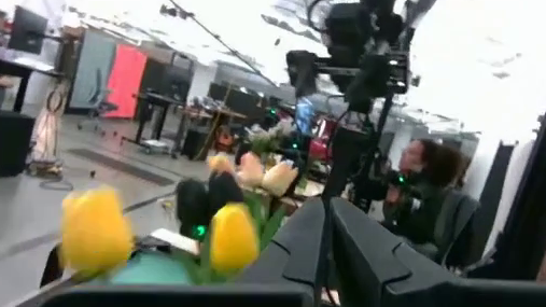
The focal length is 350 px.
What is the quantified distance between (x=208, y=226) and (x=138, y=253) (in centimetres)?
50.2

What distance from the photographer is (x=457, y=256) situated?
6.567ft

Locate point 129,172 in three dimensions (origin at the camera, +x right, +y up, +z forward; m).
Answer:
(-1.646, -0.224, 4.139)

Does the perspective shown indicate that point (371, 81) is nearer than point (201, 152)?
Yes

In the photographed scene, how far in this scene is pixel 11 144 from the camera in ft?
10.032

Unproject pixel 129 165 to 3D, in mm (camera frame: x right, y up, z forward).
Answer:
(-1761, -147, 4430)

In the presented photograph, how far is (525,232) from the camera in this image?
0.640m

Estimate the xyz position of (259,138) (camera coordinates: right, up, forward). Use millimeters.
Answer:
(-78, 88, 2062)

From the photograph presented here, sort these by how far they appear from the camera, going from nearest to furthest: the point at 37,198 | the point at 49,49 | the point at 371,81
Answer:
the point at 371,81
the point at 37,198
the point at 49,49

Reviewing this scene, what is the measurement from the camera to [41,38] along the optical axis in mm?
3566

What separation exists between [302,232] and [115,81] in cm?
570.6

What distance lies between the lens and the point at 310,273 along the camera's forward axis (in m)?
0.061

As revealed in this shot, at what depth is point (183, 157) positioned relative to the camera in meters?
5.420

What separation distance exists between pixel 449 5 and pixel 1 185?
14.646 ft

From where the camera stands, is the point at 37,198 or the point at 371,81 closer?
the point at 371,81

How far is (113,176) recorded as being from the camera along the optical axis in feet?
12.649

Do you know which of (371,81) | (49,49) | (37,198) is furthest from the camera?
(49,49)

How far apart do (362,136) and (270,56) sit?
15.283 feet

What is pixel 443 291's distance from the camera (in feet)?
0.129

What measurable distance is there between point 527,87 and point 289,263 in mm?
4675

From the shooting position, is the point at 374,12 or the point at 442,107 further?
the point at 442,107

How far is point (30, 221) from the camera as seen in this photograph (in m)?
2.512

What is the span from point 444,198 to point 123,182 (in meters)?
3.153
